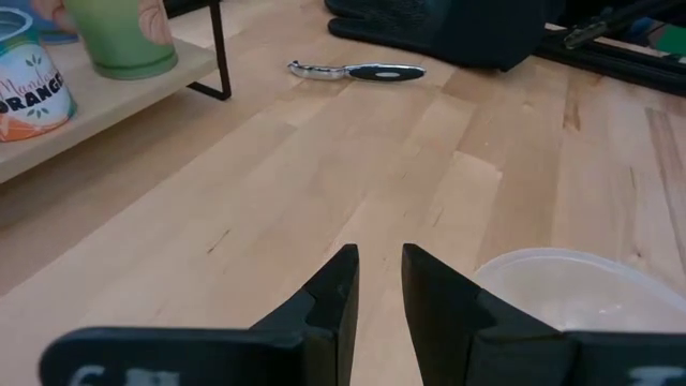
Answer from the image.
depth reading for the shelf at column 97, row 102 (inches) ... 9.9
the shelf at column 97, row 102 → point column 349, row 291 length (inches) ... 10.7
shallower of point column 109, row 30 and point column 349, row 291 ... point column 349, row 291
point column 349, row 272 depth value (inches) ... 3.3
point column 526, row 77–point column 650, row 175 distance (inches) ... 7.8
camera proximity point column 312, row 233 vs point column 650, row 175 ... point column 312, row 233
depth reading for point column 526, row 77 (inches) ... 18.3
